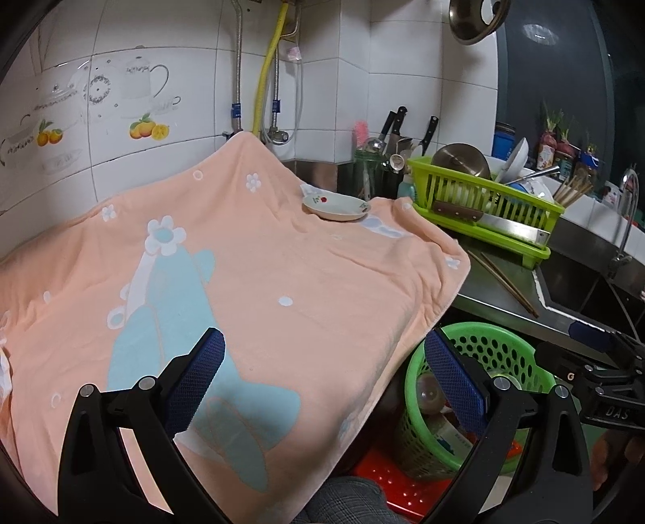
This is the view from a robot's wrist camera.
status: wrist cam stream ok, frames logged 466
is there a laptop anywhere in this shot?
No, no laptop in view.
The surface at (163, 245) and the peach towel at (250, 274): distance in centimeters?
23.4 cm
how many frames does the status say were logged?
466 frames
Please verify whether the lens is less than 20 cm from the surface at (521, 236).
No
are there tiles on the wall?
Yes, the wall is covered in white tiles.
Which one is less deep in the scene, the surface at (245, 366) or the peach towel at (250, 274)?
The surface at (245, 366)
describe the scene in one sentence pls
Two black gripper jaws with blue pads face a kitchen counter where a peach cloth with a light blue design is draped next to a green dish rack, a sink and a green basket.
